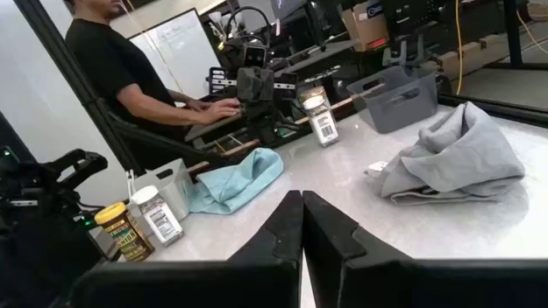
| the spot at pixel (415, 248) distance from lens | 29.5 cm |
| Euclidean distance the spot at pixel (28, 67) to the spot at pixel (145, 224) | 241.2 cm |
| depth reading for the spot at pixel (145, 224) | 54.0 cm |
| 3D distance between the spot at pixel (38, 98) and the spot at pixel (59, 204) | 196.5 cm |
